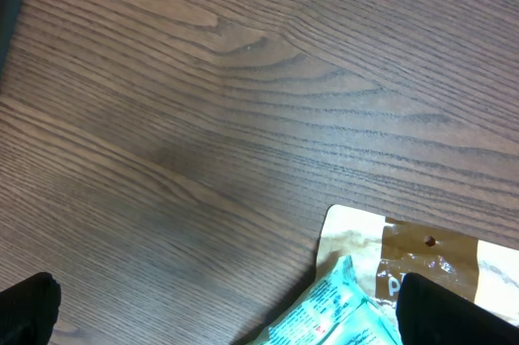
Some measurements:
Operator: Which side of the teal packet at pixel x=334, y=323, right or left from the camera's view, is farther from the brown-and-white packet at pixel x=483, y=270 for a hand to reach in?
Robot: left
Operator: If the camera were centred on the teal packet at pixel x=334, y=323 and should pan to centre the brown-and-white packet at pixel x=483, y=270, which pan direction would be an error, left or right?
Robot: left
